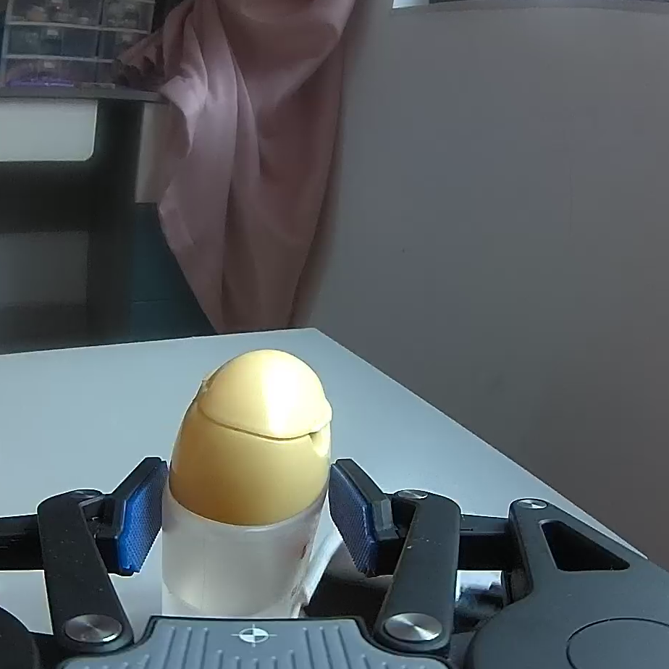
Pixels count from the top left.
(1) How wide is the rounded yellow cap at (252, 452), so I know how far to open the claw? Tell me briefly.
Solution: The breadth of the rounded yellow cap at (252, 452) is about 3.4 centimeters.
